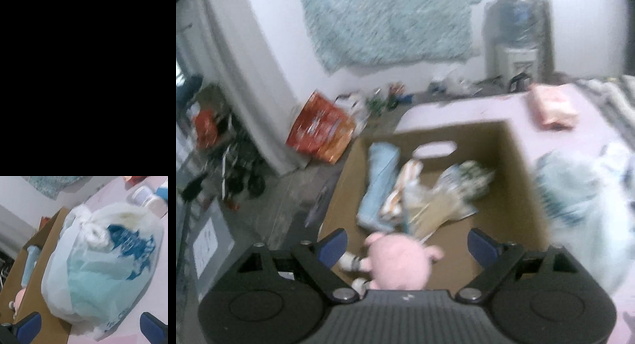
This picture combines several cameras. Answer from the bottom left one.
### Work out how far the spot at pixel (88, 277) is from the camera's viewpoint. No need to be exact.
Maybe 24 centimetres.

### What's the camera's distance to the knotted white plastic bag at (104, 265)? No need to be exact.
It's roughly 23 centimetres from the lens.

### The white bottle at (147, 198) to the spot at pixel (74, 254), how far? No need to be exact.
Close to 18 centimetres.

